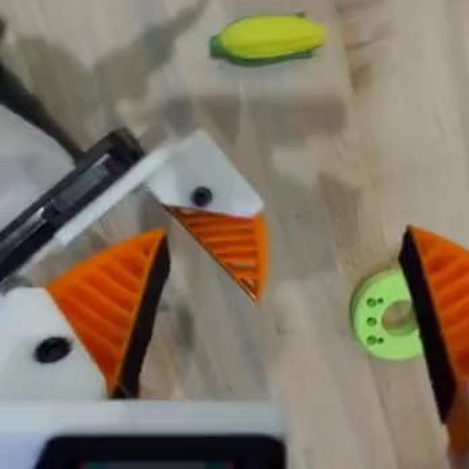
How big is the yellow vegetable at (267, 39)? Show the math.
True size ≈ 9.0 cm
Endpoints: (208, 44), (325, 35)
Size in the image = √((325 - 208)² + (44 - 35)²) = 117 px
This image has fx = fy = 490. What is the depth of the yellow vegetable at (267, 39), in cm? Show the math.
Depth = focal length · true size / size in the image = 490 · 9.0 / 117 = 37.7 cm
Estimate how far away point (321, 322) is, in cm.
46.7
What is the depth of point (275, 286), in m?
0.45
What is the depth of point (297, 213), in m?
0.44
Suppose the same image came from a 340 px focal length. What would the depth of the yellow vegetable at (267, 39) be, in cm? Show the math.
Depth = focal length · true size / size in the image = 340 · 9.0 / 117 = 26.2 cm
